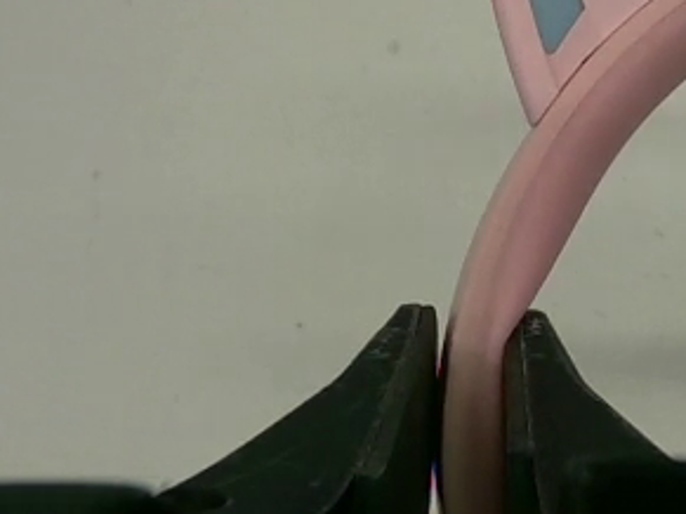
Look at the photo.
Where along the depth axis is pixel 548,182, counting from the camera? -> 12.2 cm
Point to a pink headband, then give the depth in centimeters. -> 524,192, 12.3 cm
